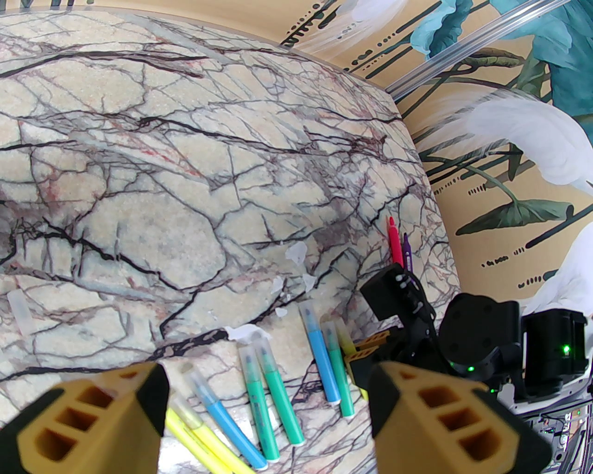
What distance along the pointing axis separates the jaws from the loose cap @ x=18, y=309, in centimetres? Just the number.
7.1
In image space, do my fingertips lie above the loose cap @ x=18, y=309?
no
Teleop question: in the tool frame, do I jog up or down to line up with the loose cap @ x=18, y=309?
down
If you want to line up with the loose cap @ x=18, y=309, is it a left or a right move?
left
